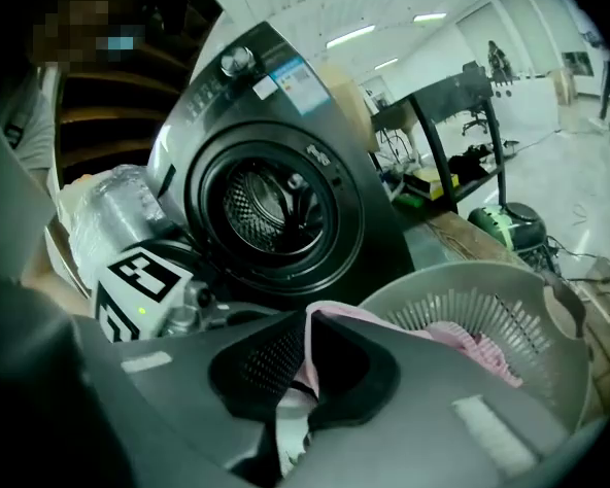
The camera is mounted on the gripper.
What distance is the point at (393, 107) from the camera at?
Roughly 50.0 cm.
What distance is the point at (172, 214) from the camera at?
Roughly 40.6 cm.
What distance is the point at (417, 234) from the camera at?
Roughly 61.1 cm.
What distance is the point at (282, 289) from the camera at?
Roughly 51.2 cm.
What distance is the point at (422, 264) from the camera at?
Roughly 50.2 cm.
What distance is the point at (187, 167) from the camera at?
Roughly 30.3 cm.
